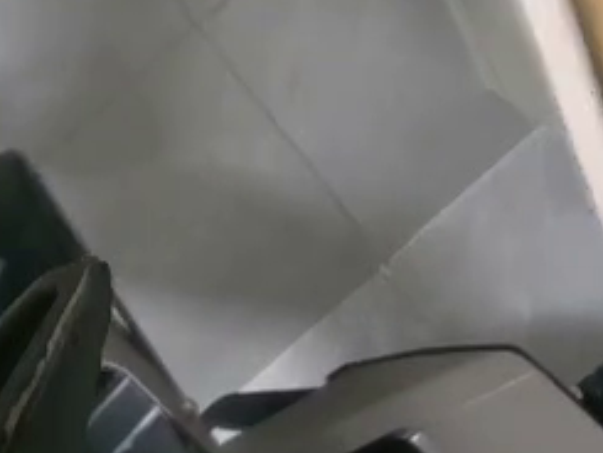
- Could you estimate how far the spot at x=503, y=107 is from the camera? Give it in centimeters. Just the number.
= 92.5
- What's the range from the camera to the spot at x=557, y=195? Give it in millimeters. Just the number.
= 870
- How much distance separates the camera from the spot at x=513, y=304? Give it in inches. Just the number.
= 34.2
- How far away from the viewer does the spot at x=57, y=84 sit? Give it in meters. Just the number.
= 0.707
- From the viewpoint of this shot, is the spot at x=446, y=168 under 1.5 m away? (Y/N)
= Y.
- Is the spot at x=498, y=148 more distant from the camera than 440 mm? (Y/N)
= Y.
